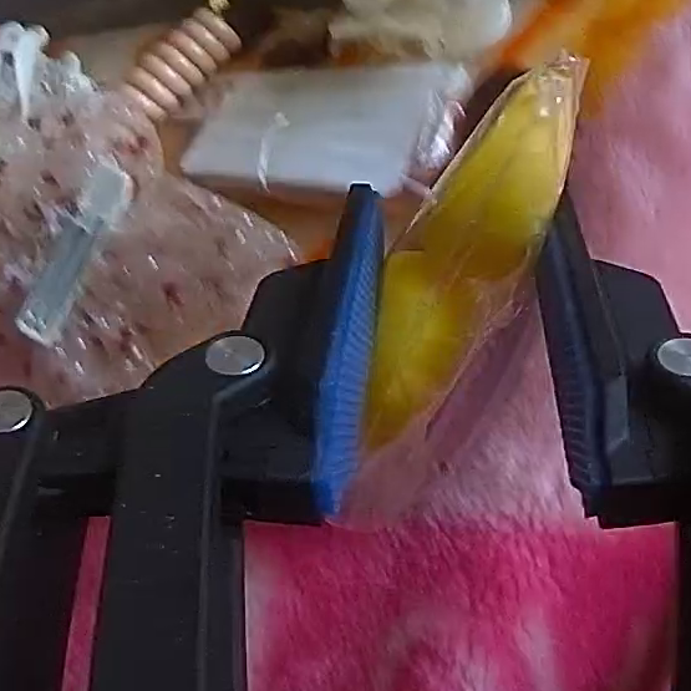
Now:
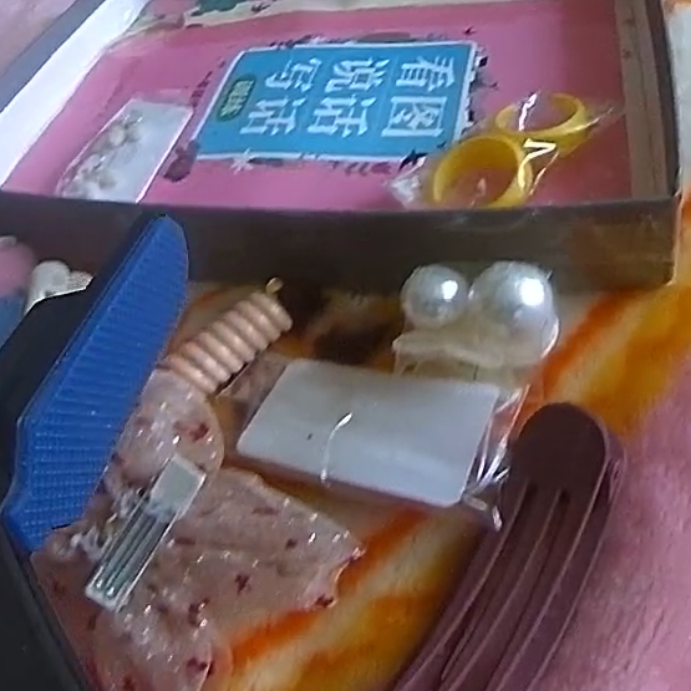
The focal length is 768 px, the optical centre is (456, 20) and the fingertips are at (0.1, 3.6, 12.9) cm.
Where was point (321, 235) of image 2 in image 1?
out of view
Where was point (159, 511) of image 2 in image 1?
[88, 222]
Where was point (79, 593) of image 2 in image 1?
[14, 333]
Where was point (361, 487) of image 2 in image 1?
[300, 184]
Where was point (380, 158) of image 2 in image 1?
out of view
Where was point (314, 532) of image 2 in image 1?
[244, 229]
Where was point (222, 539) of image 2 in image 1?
[149, 245]
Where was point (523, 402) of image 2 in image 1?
[474, 86]
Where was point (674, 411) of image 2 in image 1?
[639, 86]
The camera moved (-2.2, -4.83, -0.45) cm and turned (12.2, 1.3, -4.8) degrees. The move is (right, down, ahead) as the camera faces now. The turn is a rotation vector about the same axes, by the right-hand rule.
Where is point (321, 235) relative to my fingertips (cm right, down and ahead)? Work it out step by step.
Match in image 1: out of view, so can't triangulate
Estimated depth ≈ 22.7 cm
Right of the camera ≈ -4.1 cm
Down from the camera ≈ 6.6 cm
Offset = (right, down, depth) - fingertips = (-4.1, 6.6, 22.7) - (0.1, 3.6, 12.9) = (-4.2, 3.0, 9.8) cm
Between the fingers? no
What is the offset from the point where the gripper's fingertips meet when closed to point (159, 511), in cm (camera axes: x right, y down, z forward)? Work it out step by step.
Match in image 1: (88, 222)
Lens distortion: too large to triangulate
Estimated depth ≈ 14.9 cm
Right of the camera ≈ -7.3 cm
Down from the camera ≈ 12.0 cm
Offset = (right, down, depth) - fingertips = (-7.3, 12.0, 14.9) - (0.1, 3.6, 12.9) = (-7.4, 8.4, 2.0) cm
Between the fingers? no
